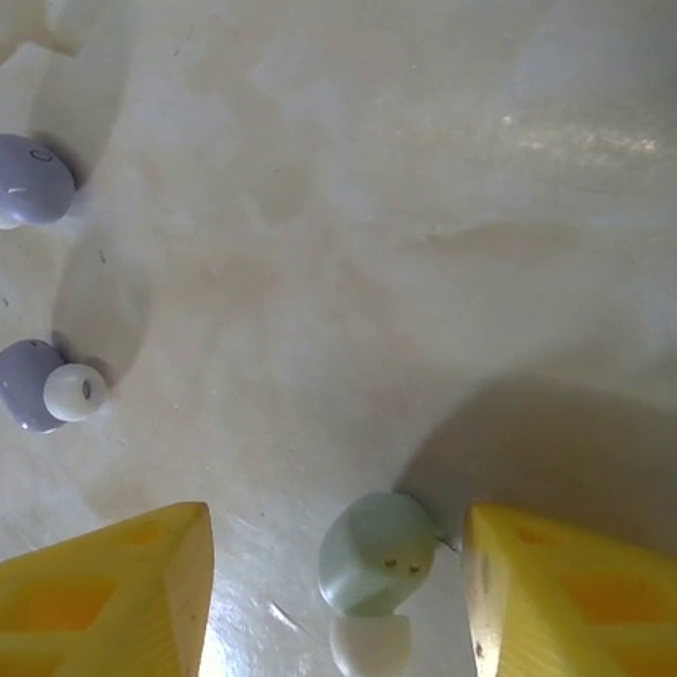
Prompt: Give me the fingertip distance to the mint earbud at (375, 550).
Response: 6 mm

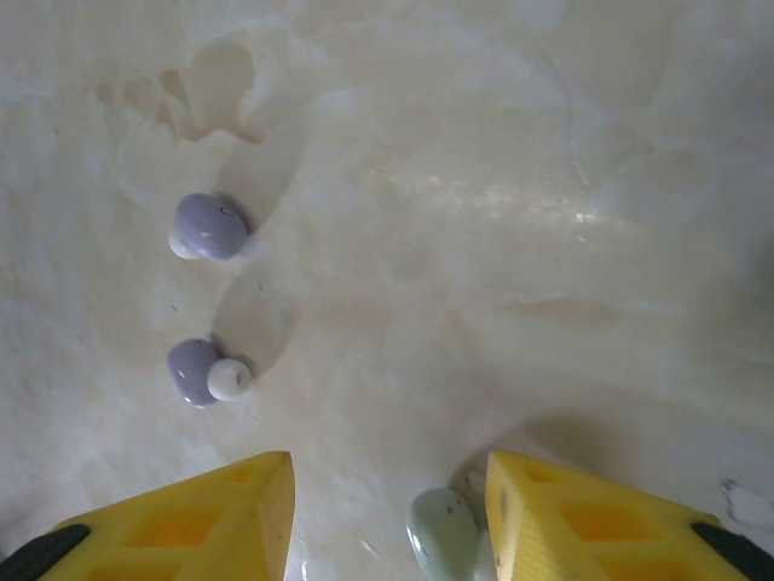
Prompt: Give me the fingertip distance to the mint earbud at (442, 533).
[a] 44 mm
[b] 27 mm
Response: b

